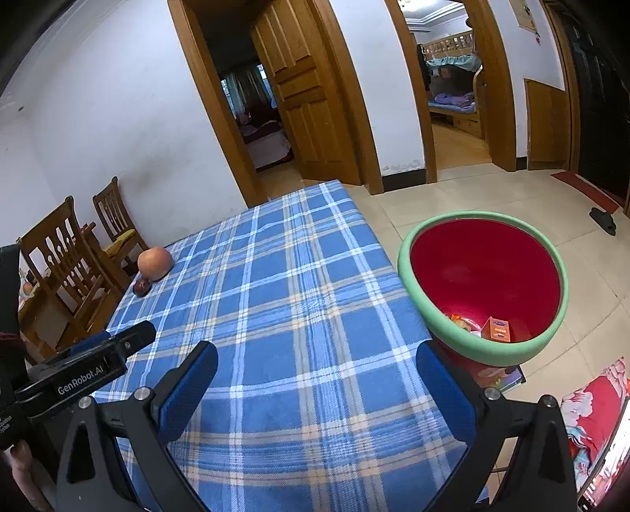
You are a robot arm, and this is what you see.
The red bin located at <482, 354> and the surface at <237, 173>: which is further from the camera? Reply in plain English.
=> Given the red bin located at <482, 354> and the surface at <237, 173>, the farther one from the lens is the surface at <237, 173>.
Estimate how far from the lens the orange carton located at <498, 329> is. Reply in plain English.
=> The camera is separated from the orange carton located at <498, 329> by 13 in.
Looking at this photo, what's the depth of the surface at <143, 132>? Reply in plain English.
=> In this image, the depth of the surface at <143, 132> is roughly 47 in.
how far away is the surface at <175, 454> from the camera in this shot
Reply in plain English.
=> The z-distance from the camera to the surface at <175, 454> is 6 in.
